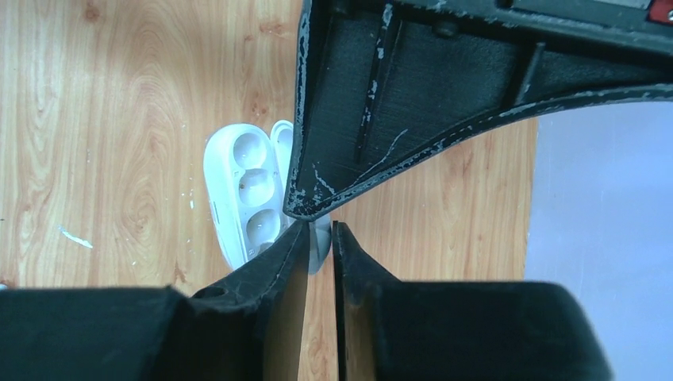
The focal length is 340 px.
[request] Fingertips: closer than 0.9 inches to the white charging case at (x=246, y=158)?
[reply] nope
